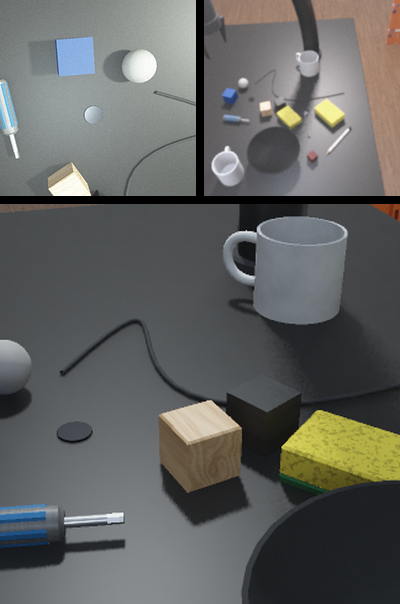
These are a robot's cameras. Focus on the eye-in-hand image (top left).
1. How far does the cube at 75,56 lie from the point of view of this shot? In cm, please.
Close to 41.0 centimeters.
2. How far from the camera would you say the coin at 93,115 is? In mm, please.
469 millimeters.
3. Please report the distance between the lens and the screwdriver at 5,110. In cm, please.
Looks like 42.9 centimeters.
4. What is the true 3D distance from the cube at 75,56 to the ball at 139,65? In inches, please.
approx 3.1 inches
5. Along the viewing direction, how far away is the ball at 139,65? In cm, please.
Its depth is about 42.6 centimeters.
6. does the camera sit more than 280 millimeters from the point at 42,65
Yes
